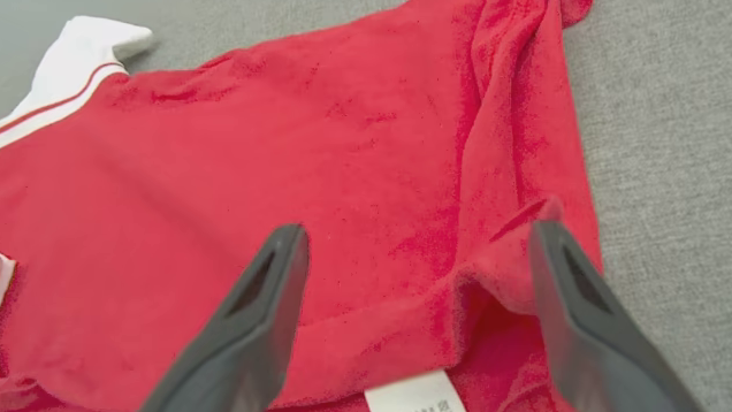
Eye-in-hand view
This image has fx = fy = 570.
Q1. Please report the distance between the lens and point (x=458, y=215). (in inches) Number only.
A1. 7.4

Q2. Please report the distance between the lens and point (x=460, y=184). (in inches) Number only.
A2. 7.3

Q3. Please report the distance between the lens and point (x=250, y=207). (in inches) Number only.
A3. 9.0

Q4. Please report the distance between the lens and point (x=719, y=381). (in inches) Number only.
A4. 5.4

